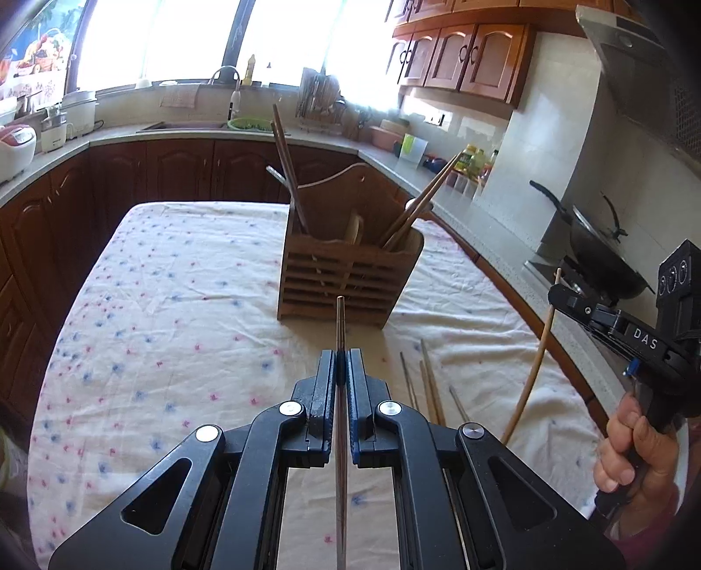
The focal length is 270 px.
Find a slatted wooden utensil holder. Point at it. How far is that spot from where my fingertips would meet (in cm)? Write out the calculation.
Where the fingertips would meet: at (336, 358), depth: about 13.1 cm
Slatted wooden utensil holder: at (322, 268), depth: about 28.4 cm
Forward = object depth - fingertip depth = 28.4 - 13.1 = 15.3 cm
Right of the fingertips: about -1.5 cm
Down from the fingertips: about -5.6 cm
Distance = sqrt(forward^2 + right^2 + down^2) = sqrt(15.3^2 + (-1.5)^2 + (-5.6)^2) = 16.4 cm
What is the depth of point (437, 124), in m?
1.43
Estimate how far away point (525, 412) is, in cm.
27.7
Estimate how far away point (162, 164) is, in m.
1.00
